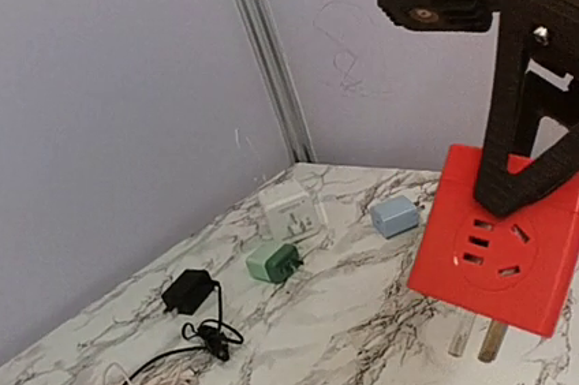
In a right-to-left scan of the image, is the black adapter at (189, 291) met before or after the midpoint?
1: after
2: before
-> 1
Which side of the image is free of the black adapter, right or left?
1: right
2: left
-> 1
